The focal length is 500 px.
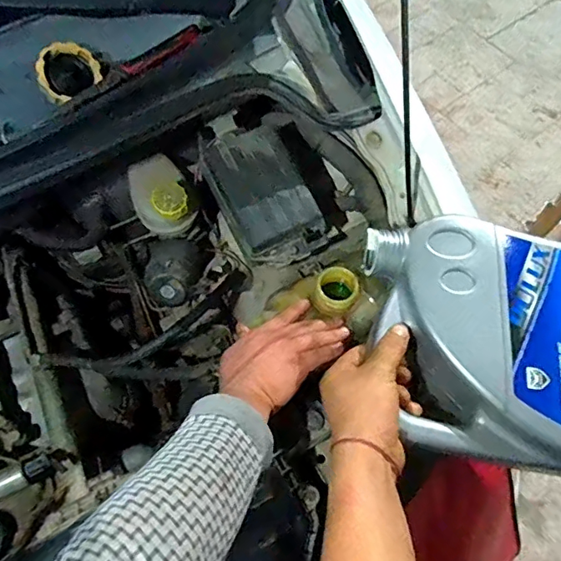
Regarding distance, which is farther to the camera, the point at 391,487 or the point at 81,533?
the point at 391,487

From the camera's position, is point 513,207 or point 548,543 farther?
point 513,207

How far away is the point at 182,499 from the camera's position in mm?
352

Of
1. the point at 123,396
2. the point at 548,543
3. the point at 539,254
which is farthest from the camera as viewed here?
the point at 548,543

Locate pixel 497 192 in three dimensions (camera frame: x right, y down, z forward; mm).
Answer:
(762, -308, 1769)

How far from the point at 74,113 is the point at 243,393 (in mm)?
328

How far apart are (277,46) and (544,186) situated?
1.511 m

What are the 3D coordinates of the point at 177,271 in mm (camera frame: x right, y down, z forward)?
(-135, -11, 661)

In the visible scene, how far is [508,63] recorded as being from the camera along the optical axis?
2.076 meters

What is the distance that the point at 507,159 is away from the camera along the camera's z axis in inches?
72.49

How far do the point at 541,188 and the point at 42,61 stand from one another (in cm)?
172.6

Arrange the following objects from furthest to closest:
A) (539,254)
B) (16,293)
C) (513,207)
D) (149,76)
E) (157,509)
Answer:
(513,207) > (16,293) > (149,76) > (539,254) > (157,509)

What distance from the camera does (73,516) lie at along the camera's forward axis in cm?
51.3

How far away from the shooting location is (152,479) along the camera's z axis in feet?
1.189

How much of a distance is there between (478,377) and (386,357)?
8.2 cm

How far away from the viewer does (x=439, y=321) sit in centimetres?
46.1

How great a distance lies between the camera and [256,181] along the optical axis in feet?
1.968

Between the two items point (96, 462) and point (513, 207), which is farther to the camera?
point (513, 207)

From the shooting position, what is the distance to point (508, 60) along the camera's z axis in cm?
208.2

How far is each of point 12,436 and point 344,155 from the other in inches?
22.54

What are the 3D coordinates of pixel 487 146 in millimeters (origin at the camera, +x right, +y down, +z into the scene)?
(761, -493, 1859)

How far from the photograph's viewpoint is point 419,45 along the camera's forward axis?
2.022 m

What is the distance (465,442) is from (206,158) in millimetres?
422
